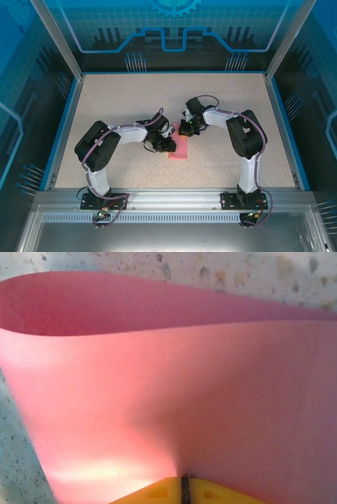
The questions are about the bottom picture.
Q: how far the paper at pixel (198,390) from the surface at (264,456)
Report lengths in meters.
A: My estimate is 0.022 m.
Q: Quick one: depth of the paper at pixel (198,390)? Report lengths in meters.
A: About 0.074 m.
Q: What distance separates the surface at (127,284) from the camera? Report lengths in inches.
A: 3.0 in or so.
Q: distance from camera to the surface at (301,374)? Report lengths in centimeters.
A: Depth: 6.1 cm.
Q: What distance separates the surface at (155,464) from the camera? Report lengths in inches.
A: Roughly 3.6 in.
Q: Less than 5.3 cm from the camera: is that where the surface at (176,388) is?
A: No
